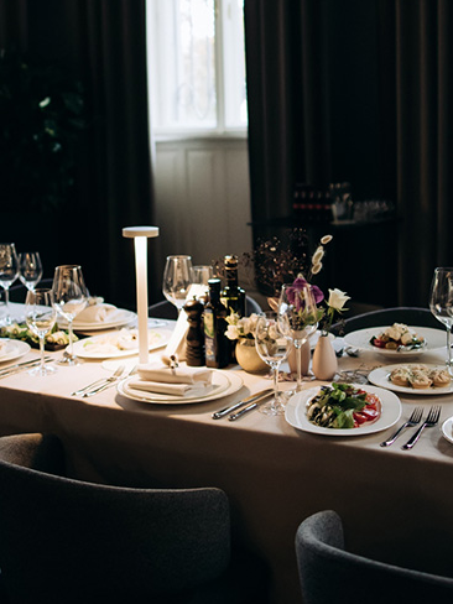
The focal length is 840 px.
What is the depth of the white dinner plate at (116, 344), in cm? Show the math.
Opposite edges: (74, 352), (170, 334)
Physical size ≈ 29.3 cm
Apparent size = sqrt((170 - 74)^2 + (352 - 334)^2) = 98 px
Depth = focal length * physical size / apparent size = 840 * 29.3 / 98 = 251.1 cm
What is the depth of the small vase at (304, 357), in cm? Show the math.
Opposite edges: (307, 339), (304, 376)
Physical size ≈ 9.6 cm
Apparent size = sqrt((307 - 304)^2 + (376 - 339)^2) = 37 px
Depth = focal length * physical size / apparent size = 840 * 9.6 / 37 = 217.9 cm
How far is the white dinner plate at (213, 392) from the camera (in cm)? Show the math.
Opposite edges: (117, 393), (243, 383)
Physical size ≈ 30.2 cm
Apparent size = sqrt((243 - 117)^2 + (393 - 383)^2) = 126 px
Depth = focal length * physical size / apparent size = 840 * 30.2 / 126 = 201.3 cm
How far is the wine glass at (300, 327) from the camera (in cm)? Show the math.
Opposite edges: (298, 276), (297, 392)
Physical size ≈ 26.3 cm
Apparent size = sqrt((298 - 297)^2 + (392 - 276)^2) = 116 px
Depth = focal length * physical size / apparent size = 840 * 26.3 / 116 = 190.4 cm
